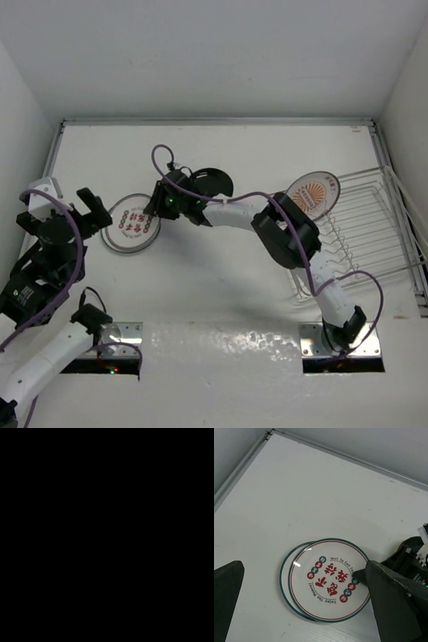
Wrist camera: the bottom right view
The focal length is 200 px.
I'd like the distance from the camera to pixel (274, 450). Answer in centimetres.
Depth: 62.0 centimetres.
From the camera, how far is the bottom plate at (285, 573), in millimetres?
It's roughly 435 millimetres from the lens.
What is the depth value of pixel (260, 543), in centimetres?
Looks like 45.9 centimetres.
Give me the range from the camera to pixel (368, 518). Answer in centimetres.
It's roughly 55.5 centimetres from the lens.
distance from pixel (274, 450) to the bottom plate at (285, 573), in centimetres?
I get 39.6 centimetres.
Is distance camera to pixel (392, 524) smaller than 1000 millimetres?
Yes
